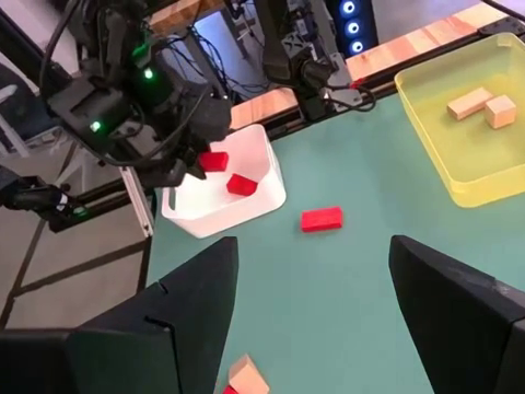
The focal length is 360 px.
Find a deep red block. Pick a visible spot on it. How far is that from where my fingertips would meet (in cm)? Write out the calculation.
Where the fingertips would meet: pixel (323, 255), depth ~ 10.9 cm
Deep red block: pixel (321, 219), depth ~ 53.1 cm
Forward = object depth - fingertip depth = 53.1 - 10.9 = 42.2 cm
Right of the fingertips ~ 3.7 cm
Down from the fingertips ~ 1.9 cm
Straight-line distance = sqrt(forward**2 + right**2 + down**2) = sqrt(42.2**2 + 3.7**2 + 1.9**2) = 42.4 cm
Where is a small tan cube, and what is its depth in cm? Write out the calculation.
Pixel: (501, 108)
Edges: (495, 99), (506, 125)
Size in pixels = sqrt((506 - 495)**2 + (125 - 99)**2) = 28 px
Actual size ~ 4.1 cm
Depth = focal length * actual size / size in pixels = 360 * 4.1 / 28 = 52.7 cm
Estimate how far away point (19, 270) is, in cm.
219.2
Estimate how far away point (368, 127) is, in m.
0.630
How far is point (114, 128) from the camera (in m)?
0.396
